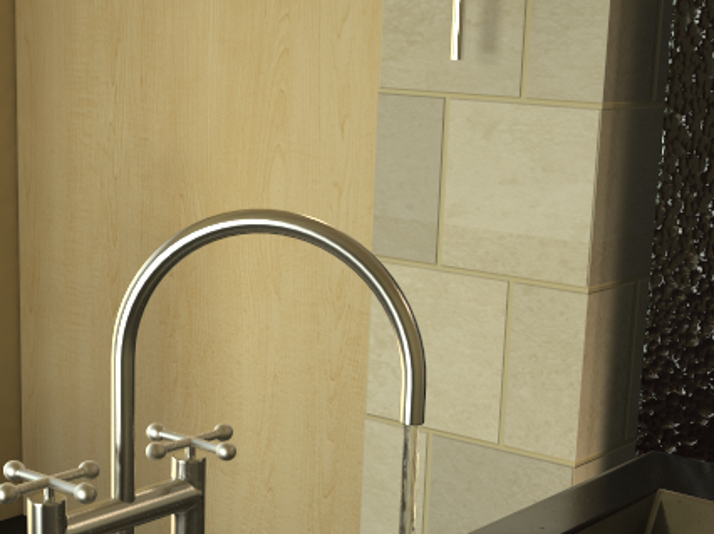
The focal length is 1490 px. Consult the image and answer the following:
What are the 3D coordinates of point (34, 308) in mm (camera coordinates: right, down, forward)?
(-848, 111, 3908)

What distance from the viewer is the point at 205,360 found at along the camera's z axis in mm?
3550

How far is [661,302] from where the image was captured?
2.47 metres

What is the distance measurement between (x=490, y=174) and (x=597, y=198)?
21cm

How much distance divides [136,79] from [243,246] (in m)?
0.50

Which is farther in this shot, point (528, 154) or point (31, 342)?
point (31, 342)

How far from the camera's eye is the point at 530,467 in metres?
2.64

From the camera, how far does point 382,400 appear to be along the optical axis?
2.82 meters

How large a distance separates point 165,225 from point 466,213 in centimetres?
113

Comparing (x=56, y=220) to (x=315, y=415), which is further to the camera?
(x=56, y=220)

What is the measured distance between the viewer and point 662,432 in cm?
249

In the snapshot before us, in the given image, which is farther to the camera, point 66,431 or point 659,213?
point 66,431

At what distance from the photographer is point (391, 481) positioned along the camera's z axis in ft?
9.29

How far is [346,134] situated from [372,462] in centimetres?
76

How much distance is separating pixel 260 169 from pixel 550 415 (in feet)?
3.52

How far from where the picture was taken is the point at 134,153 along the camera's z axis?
3.62 m

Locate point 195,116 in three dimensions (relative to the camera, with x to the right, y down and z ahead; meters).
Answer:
(-0.38, -0.35, 3.48)

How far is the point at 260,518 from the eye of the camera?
11.5ft

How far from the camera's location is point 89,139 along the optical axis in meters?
3.71

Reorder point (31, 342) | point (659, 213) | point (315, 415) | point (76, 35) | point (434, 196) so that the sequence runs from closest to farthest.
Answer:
point (659, 213)
point (434, 196)
point (315, 415)
point (76, 35)
point (31, 342)

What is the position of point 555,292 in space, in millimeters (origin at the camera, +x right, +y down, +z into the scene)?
(343, 44, 2569)

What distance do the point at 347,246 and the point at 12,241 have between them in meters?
2.89

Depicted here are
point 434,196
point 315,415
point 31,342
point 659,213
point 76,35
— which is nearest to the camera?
point 659,213
